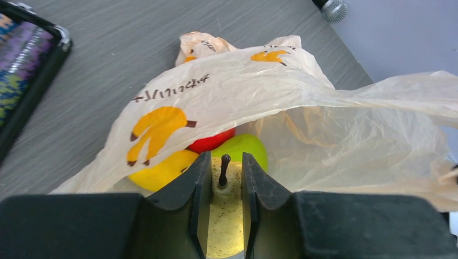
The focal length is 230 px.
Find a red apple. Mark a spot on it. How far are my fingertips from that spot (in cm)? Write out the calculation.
Where the fingertips would meet: pixel (223, 158), depth ≈ 14.9 cm
Red apple: pixel (206, 144), depth ≈ 30.8 cm
Forward = object depth - fingertip depth = 30.8 - 14.9 = 15.9 cm
Right of the fingertips ≈ -2.7 cm
Down from the fingertips ≈ 0.1 cm
Straight-line distance = √(forward² + right² + down²) = √(15.9² + (-2.7)² + 0.1²) = 16.1 cm
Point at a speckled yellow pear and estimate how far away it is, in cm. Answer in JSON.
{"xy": [224, 243], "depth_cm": 12.7}
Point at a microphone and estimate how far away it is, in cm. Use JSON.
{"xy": [332, 11], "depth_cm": 51.0}
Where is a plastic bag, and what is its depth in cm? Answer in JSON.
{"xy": [354, 141], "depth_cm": 22.5}
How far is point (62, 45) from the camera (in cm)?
30.0
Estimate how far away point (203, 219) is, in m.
0.10
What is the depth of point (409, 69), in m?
0.52
